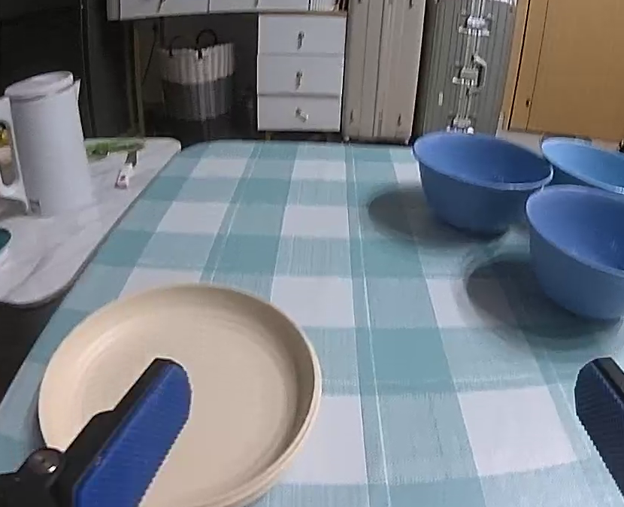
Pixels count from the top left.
**Question:** Range to the spot at (386, 132)? In centimetres, please. Roughly is fine. Return JSON.
**Answer:** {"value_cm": 183}

**Question:** how far is the white kettle located at (44, 144) from the teal checked table located at (386, 486) in real life
In centimetres, please. Roughly is fine. Return JSON.
**Answer:** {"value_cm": 71}

**Question:** Depth of the low side table located at (86, 239) from the viewer? In centimetres, please. Roughly is fine. Return JSON.
**Answer:** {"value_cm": 66}

**Question:** Which one is deeper in the image, the teal checked table located at (386, 486) or the white kettle located at (44, 144)? Return JSON.
**Answer:** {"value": "white kettle"}

**Question:** The spot at (538, 452) or the spot at (282, 236), which one's closer? Return JSON.
**Answer:** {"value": "spot at (538, 452)"}

**Question:** Can you tell me which is farther away, the spot at (492, 467) or the spot at (303, 67)? Return JSON.
**Answer:** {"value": "spot at (303, 67)"}

**Question:** What's the camera depth reading for the spot at (568, 101)? In centimetres, please. Roughly is fine. Return JSON.
**Answer:** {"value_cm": 213}

**Question:** How far is the spot at (538, 452) located from the spot at (303, 67)? In centimetres, please. Roughly is fine. Return JSON.
**Answer:** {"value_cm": 168}

